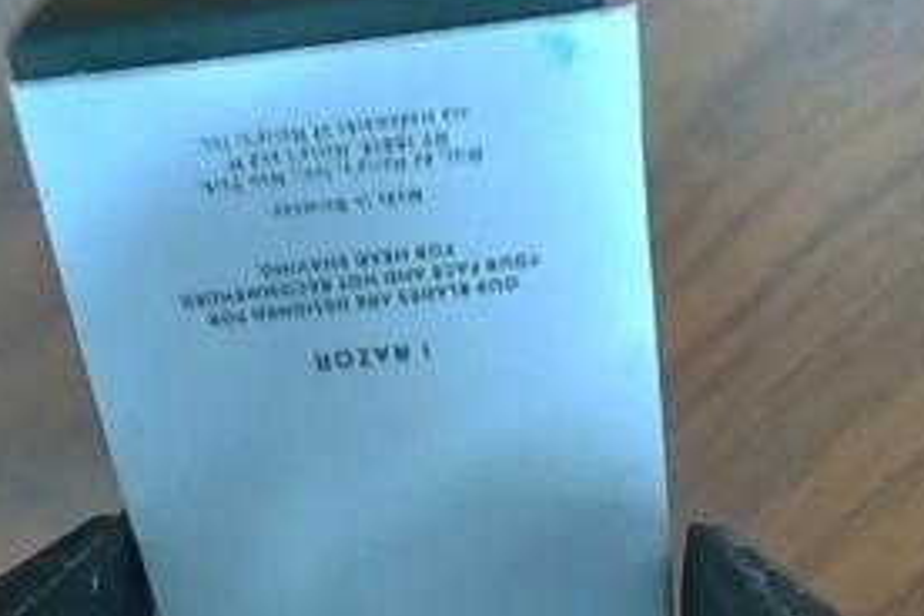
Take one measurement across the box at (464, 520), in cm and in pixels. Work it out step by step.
Real size ≈ 5.4 cm
Endpoints: (142, 542), (664, 508)
Apparent size = √((664 − 142)² + (542 − 508)²) = 523 px
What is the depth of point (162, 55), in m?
0.115
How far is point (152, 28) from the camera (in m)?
0.115
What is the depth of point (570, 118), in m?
0.117
